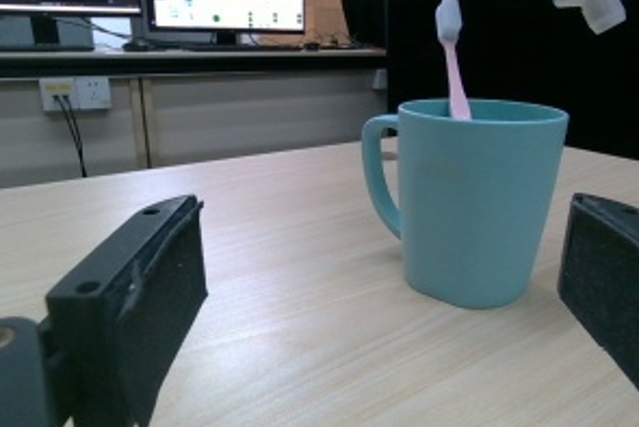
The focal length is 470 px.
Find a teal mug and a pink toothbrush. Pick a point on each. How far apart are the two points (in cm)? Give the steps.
Teal mug: at (477, 170), depth ≈ 21.9 cm
Pink toothbrush: at (449, 22), depth ≈ 29.3 cm
Difference across the image ≈ 9.5 cm
Depth difference = 29.3 − 21.9 = 7.4 cm
Total distance = √(difference across the image² + depth difference²) = √(9.5² + 7.4²) = 12.0 cm
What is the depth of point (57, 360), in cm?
6.3
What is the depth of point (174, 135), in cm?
150.0
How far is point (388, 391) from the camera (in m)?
0.191
